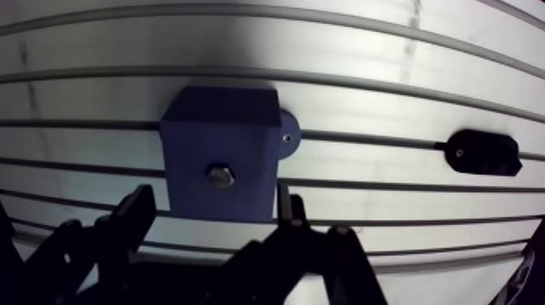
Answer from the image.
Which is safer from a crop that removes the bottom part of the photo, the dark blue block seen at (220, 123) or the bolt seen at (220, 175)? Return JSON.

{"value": "the dark blue block"}

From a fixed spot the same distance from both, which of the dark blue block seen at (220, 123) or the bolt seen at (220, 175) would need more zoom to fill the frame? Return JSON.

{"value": "the bolt"}

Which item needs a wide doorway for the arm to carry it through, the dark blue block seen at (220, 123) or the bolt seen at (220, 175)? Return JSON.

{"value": "the dark blue block"}

